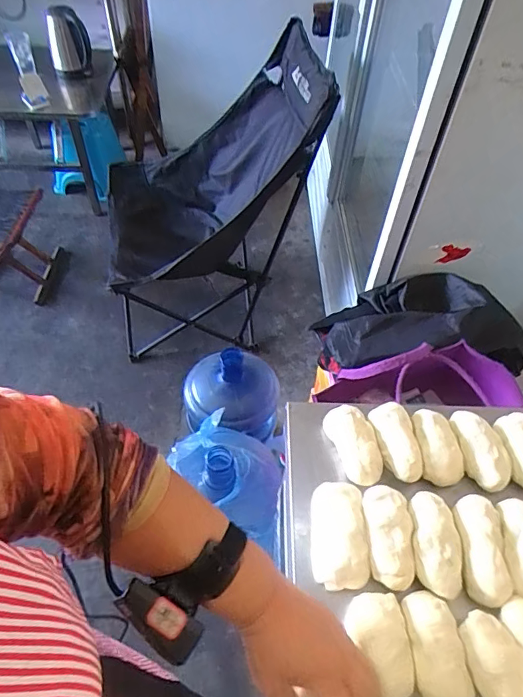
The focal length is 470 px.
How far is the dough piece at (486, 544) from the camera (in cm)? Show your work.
Edges: (471, 494), (494, 608)
Real size ≈ 11.9 cm
Size in pixels = √((494 − 471)² + (608 − 494)²) = 116 px
Distance from the camera = focal length × real size / size in pixels = 470 × 11.9 / 116 = 48.2 cm
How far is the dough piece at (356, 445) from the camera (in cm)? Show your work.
Edges: (336, 406), (375, 484)
Real size ≈ 10.2 cm
Size in pixels = √((375 − 336)² + (484 − 406)²) = 87 px
Distance from the camera = focal length × real size / size in pixels = 470 × 10.2 / 87 = 55.1 cm
